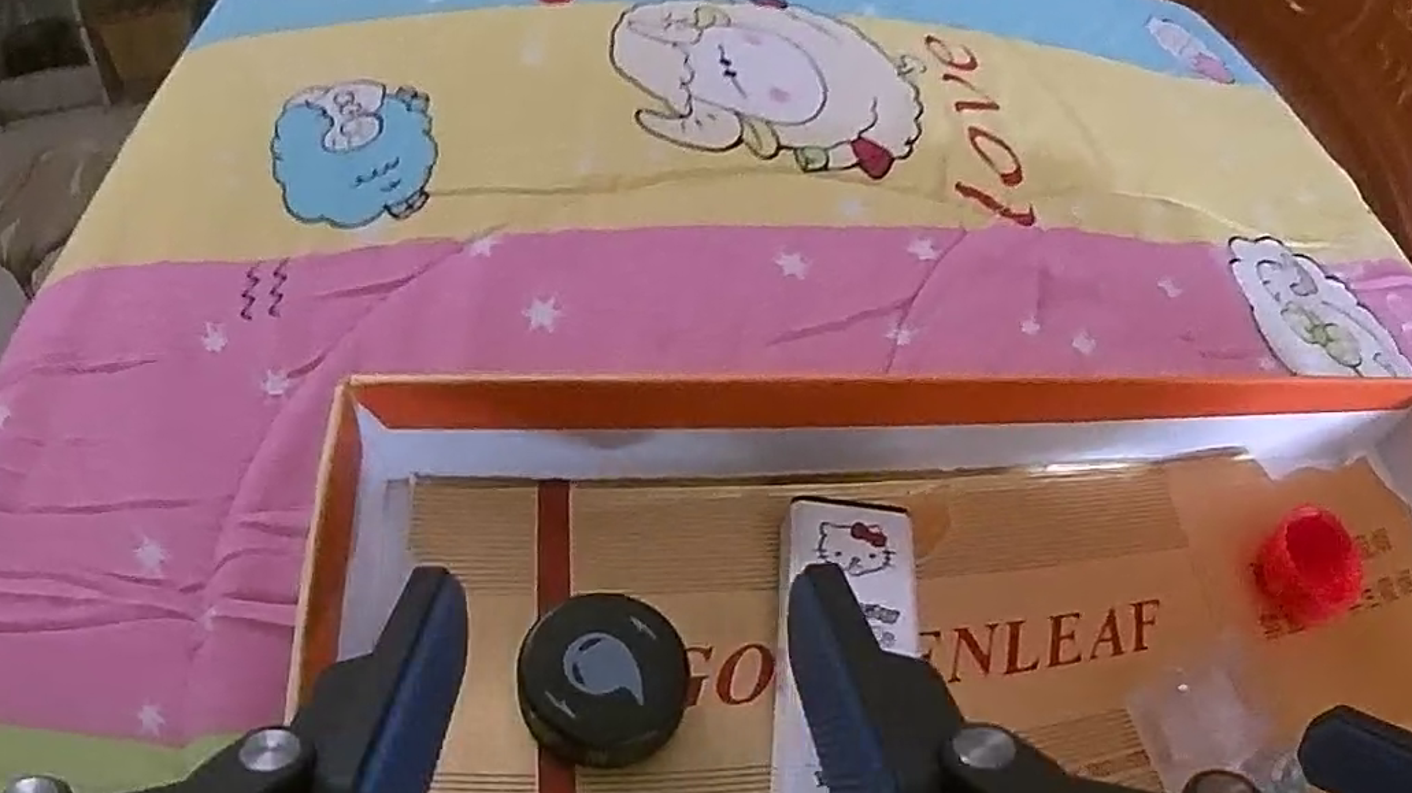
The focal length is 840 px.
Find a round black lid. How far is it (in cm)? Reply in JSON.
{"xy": [599, 658], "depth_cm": 13.5}
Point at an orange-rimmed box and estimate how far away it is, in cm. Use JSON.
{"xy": [926, 423], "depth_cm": 16.1}
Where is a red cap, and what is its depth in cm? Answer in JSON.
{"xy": [1307, 564], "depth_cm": 15.8}
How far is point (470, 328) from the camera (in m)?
0.198
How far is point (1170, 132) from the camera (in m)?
0.295
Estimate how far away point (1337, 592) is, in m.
0.148
